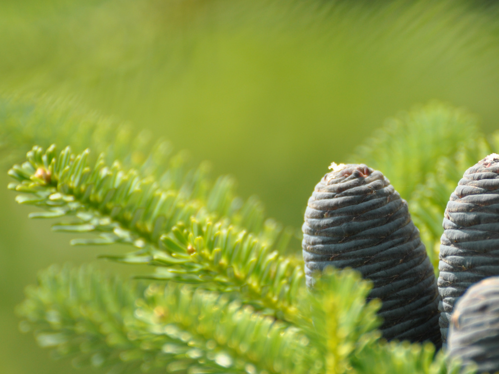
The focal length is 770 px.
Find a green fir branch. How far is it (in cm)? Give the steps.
Location: (165, 333)
Endpoints: (20, 304), (314, 368)
Span in the image = √((314 - 20)² + (368 - 304)²) = 301 px
Real span ≈ 9.0 cm
Depth = focal length · real span / span in the image = 770 · 9.0 / 301 = 23.0 cm
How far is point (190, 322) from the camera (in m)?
0.220
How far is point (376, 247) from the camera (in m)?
0.263
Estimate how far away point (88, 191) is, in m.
0.277
